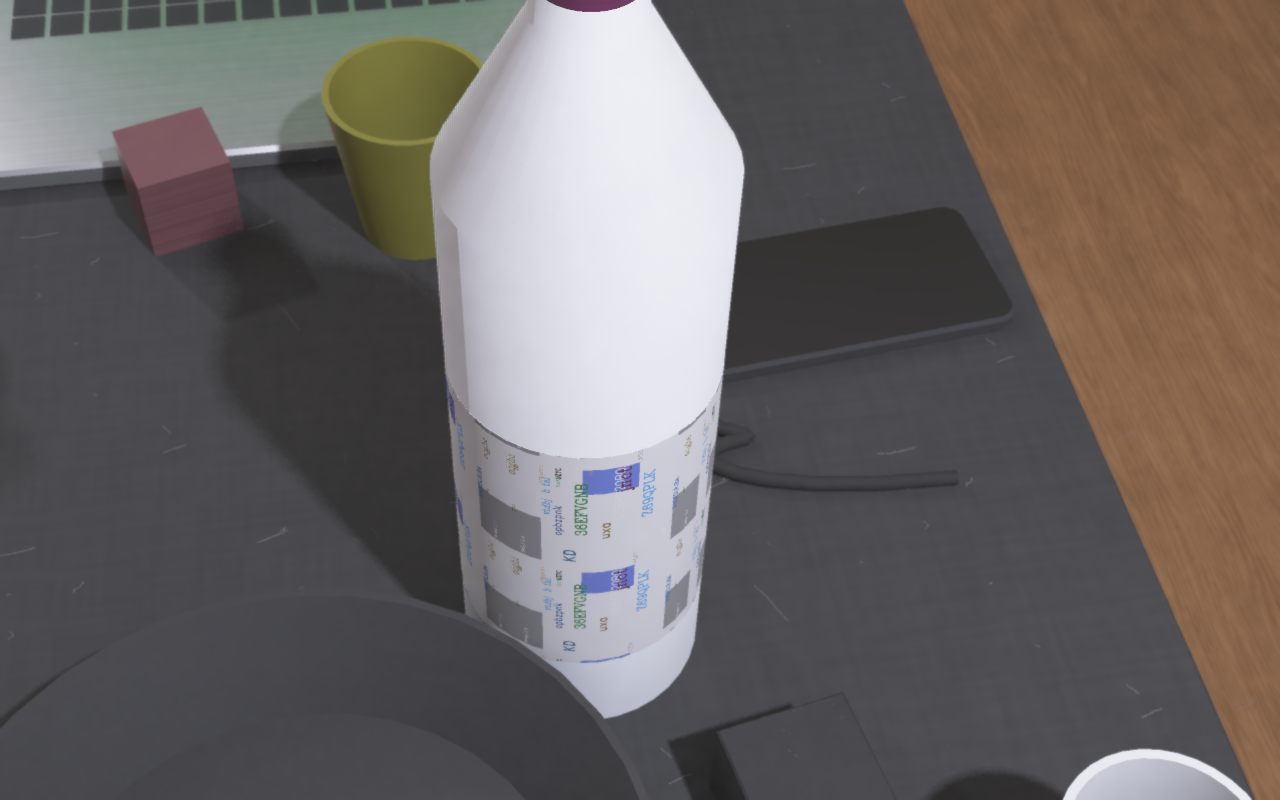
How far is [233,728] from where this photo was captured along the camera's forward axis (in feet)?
2.010

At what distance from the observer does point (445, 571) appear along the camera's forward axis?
665 mm

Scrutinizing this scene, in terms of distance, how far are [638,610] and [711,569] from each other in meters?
0.097

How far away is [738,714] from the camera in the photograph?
628mm

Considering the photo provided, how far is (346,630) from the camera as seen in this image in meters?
0.607

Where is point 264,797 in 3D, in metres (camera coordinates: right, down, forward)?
(-0.132, 0.139, 0.596)

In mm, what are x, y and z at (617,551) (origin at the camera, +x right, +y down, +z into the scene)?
(-7, 49, 546)

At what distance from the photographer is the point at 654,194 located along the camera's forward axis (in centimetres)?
44.4

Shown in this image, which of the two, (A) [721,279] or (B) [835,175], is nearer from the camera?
(A) [721,279]

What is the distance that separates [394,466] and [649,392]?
0.234 metres

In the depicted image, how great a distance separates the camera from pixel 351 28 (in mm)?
865

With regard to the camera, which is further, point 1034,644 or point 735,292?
point 735,292

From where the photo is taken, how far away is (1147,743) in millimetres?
626

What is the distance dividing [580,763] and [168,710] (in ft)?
0.487

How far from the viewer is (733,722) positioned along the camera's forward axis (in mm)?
626

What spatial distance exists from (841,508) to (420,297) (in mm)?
213

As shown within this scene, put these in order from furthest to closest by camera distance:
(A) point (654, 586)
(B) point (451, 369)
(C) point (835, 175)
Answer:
(C) point (835, 175)
(A) point (654, 586)
(B) point (451, 369)
